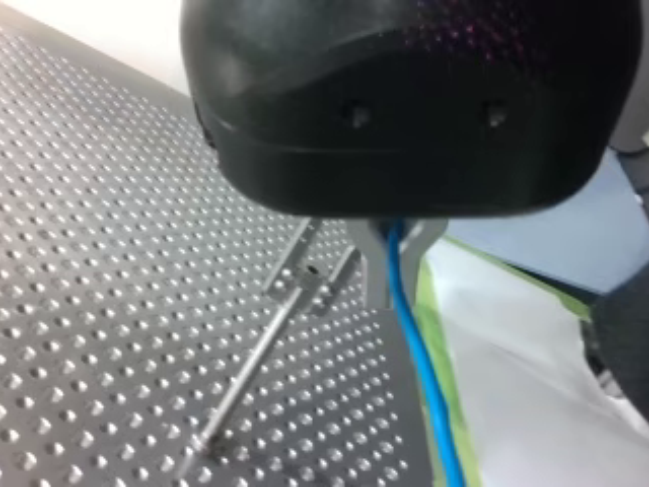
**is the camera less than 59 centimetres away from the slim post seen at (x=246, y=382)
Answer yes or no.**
yes

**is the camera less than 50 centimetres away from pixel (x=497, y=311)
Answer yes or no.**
no

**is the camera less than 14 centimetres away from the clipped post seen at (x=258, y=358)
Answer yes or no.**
no

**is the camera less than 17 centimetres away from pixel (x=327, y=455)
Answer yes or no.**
no

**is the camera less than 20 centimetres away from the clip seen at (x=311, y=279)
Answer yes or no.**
no

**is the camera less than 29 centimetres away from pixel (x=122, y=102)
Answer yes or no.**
no

